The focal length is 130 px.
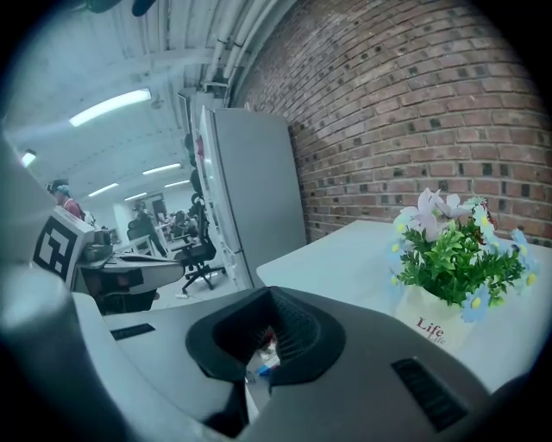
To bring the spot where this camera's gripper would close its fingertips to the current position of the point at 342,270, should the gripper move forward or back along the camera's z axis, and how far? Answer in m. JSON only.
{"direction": "forward", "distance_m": 0.186}

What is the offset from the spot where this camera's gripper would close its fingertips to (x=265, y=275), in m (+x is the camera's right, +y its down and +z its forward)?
(-0.019, 0.096, 0.243)

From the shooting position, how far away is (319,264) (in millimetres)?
345

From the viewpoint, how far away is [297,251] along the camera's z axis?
0.452m

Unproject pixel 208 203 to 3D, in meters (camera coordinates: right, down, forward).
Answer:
(-0.570, -0.166, 1.051)

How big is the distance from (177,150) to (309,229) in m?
3.920

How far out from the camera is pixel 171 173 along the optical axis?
2852mm

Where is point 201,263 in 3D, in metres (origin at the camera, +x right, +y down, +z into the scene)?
(-0.954, 0.540, 1.539)

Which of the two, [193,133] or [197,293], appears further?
[197,293]

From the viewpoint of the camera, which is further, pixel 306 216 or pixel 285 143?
pixel 306 216

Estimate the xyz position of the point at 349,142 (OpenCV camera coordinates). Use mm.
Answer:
(379, -406, 543)

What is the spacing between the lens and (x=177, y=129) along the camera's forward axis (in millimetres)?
2119

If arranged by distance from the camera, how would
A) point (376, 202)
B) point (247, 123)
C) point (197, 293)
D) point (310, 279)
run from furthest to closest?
point (197, 293) → point (247, 123) → point (376, 202) → point (310, 279)

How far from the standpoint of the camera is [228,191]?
2.124ft

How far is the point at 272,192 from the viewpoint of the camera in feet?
2.563

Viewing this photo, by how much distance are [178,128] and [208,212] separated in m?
2.639

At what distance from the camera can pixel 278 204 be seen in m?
0.807

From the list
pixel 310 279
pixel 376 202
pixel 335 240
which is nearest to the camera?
pixel 310 279

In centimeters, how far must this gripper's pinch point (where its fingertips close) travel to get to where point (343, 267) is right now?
27.8

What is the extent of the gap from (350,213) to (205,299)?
5.269ft

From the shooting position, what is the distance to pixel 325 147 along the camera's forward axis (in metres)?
0.673

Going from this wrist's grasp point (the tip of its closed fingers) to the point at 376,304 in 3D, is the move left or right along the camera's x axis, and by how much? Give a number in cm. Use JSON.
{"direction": "right", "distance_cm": 18.7}

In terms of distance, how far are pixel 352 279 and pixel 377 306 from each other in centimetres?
8.8

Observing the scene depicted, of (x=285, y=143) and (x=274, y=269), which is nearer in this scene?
(x=274, y=269)

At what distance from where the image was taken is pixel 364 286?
22.3 centimetres

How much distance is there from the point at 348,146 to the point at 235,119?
0.632m

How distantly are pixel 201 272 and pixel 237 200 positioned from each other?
4.500ft
